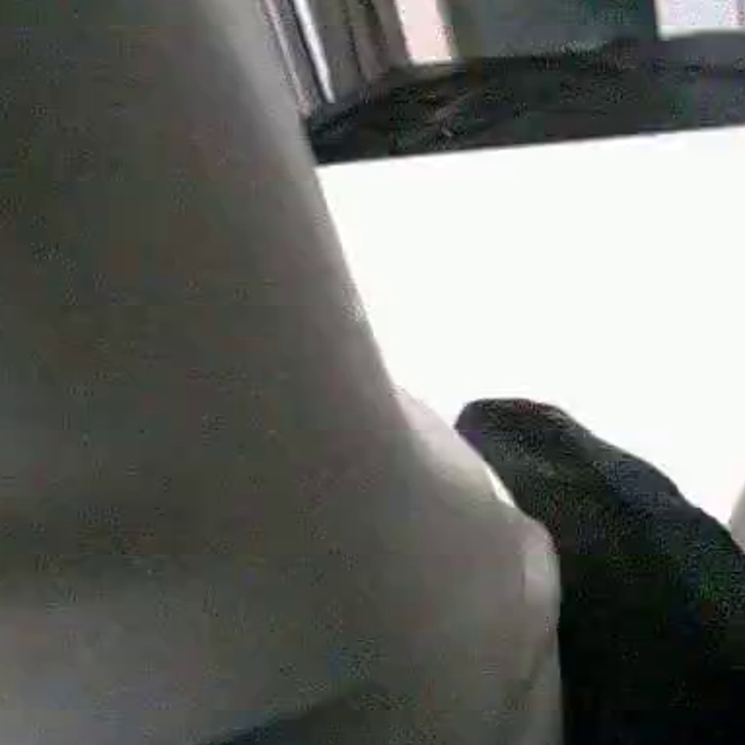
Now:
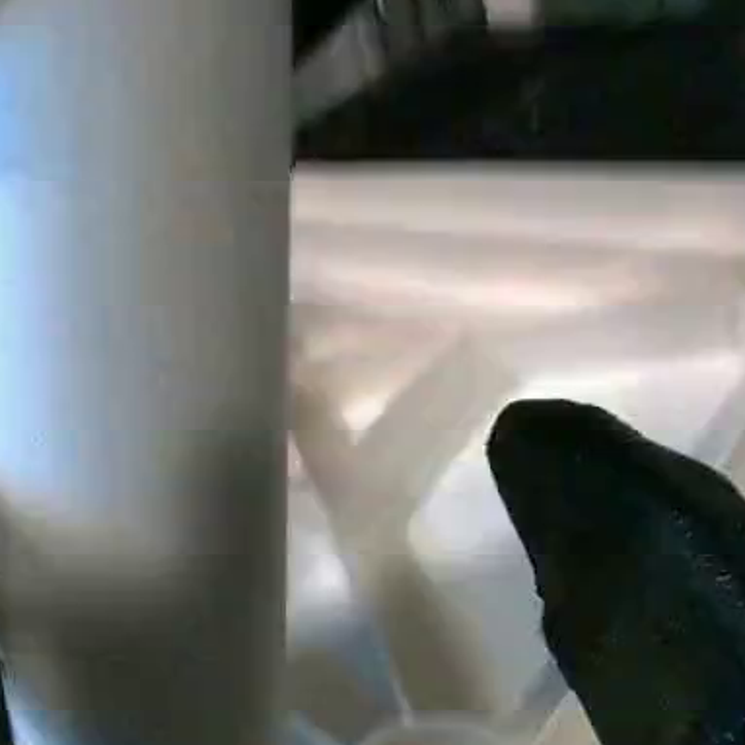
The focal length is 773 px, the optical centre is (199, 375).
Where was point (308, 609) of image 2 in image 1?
hidden
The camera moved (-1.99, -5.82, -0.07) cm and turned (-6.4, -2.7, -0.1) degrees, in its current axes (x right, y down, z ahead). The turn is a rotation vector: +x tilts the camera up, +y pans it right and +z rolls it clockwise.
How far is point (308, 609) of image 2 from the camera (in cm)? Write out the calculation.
Same point in image 1: hidden, so can't triangulate
Estimated depth ~ 30.6 cm
